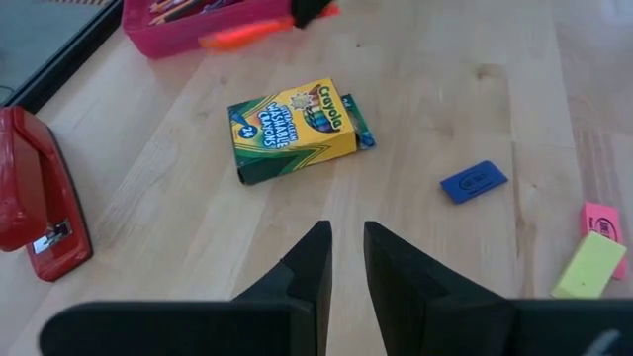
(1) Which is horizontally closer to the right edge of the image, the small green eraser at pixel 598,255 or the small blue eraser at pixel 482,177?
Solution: The small green eraser
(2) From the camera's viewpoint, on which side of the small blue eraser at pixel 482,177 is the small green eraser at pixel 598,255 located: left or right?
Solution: Right
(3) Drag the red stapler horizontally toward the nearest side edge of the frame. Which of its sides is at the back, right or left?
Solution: Right
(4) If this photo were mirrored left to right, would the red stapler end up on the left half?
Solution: No
